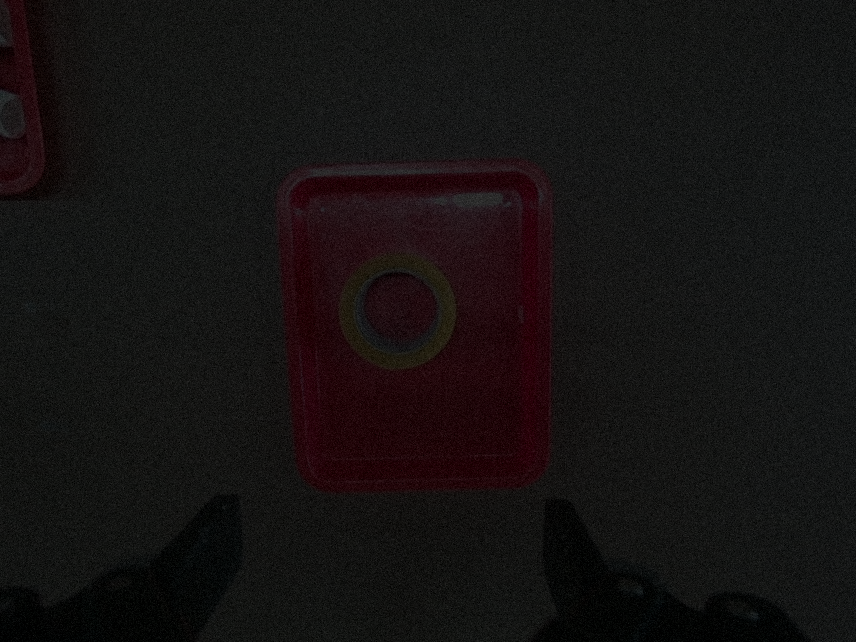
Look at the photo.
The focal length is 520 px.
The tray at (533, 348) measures 0.268 metres across.
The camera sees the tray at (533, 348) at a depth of 0.533 metres.
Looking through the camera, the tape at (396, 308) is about 0.541 metres away.
